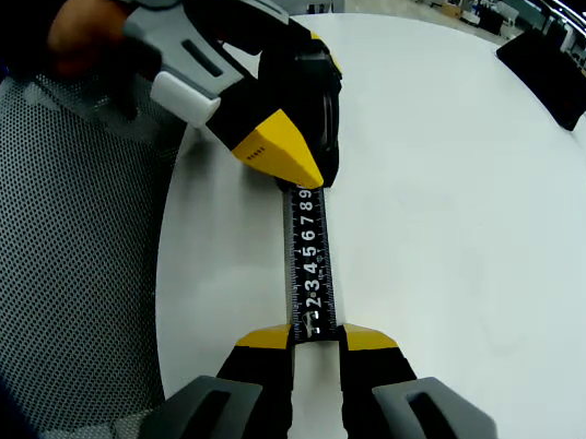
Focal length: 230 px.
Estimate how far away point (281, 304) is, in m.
0.132
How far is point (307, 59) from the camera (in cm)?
10.5
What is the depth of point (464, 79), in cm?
22.7
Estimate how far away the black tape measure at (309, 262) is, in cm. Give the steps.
True span ≈ 2.3 cm
Edge pixels: (287, 265), (329, 261)
Span in pixels = sqrt((329 - 287)^2 + (265 - 261)^2) = 42 px
Distance from the camera = focal length * true span / span in pixels = 230 * 2.3 / 42 = 12.6 cm
